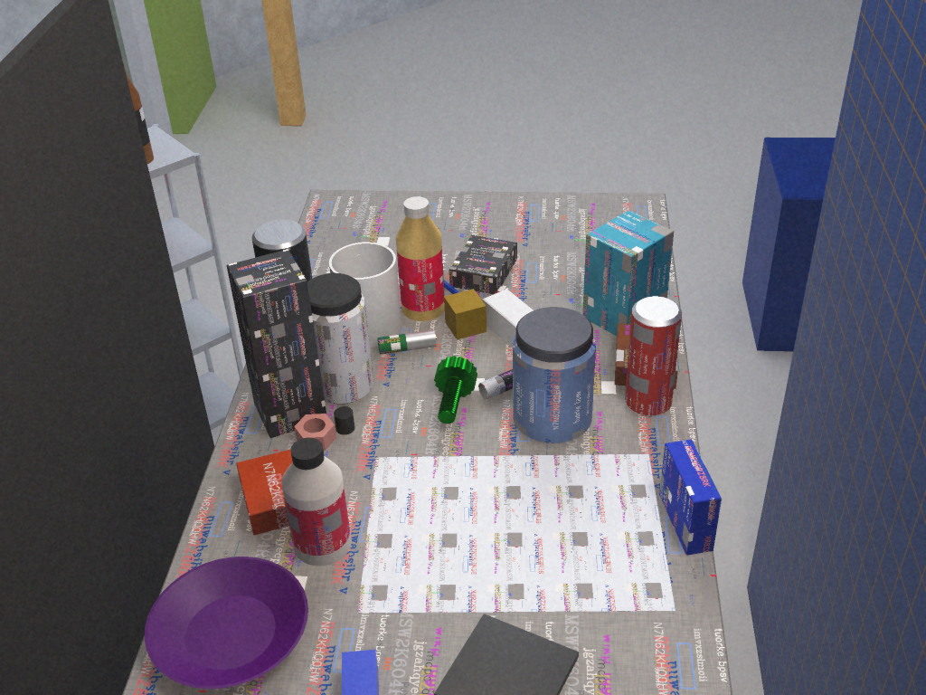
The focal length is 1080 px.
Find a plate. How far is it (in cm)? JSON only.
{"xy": [226, 623], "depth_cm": 101.2}
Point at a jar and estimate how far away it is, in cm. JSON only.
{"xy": [341, 337], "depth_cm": 119.2}
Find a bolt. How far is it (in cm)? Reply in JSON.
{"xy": [454, 385], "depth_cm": 122.7}
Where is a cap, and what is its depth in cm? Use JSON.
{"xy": [344, 420], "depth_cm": 120.3}
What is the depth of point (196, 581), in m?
1.04
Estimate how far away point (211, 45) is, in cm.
409.0
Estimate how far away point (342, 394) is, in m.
1.24
